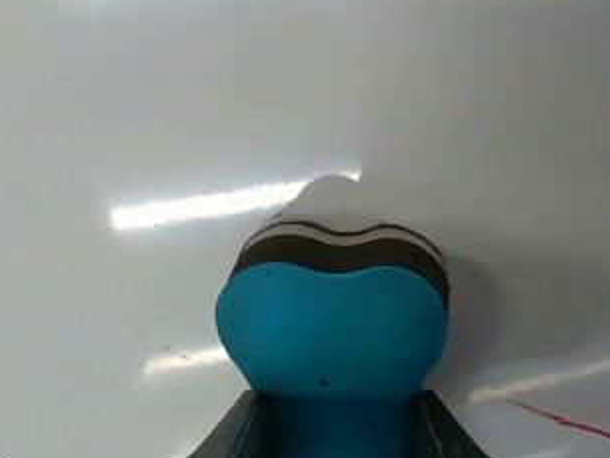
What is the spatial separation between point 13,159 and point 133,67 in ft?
0.11

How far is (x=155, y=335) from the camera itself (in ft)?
0.54

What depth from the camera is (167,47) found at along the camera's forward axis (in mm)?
138

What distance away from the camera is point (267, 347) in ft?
0.43

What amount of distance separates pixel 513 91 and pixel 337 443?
6.8cm

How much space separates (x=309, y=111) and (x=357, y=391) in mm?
49

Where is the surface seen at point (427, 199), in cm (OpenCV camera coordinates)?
(2.1, -0.5, 13.6)

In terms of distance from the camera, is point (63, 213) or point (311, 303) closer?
point (311, 303)

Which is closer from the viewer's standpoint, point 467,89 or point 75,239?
point 467,89

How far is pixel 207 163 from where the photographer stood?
145mm

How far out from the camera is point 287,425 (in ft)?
0.45

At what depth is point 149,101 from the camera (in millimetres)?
143

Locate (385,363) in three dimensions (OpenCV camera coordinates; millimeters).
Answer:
(14, 23, 131)

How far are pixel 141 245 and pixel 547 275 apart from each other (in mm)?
78

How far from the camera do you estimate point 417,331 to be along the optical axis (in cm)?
12.8

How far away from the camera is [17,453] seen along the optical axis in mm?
194

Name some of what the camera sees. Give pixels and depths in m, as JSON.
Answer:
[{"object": "eraser", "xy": [327, 341], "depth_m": 0.131}, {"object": "board", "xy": [507, 49], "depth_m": 0.122}]

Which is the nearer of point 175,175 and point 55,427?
point 175,175
